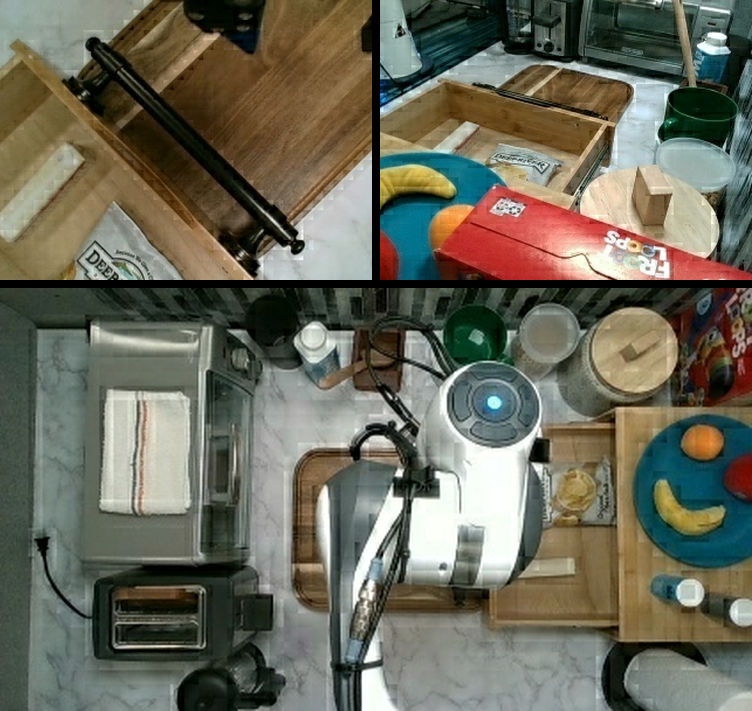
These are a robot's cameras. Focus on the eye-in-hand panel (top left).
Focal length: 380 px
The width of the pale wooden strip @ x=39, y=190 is 2.9 centimetres.
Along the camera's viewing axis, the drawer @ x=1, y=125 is 43.0 centimetres out.
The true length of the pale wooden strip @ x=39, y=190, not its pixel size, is 11.4 centimetres.
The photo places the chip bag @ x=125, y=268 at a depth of 39.6 centimetres.
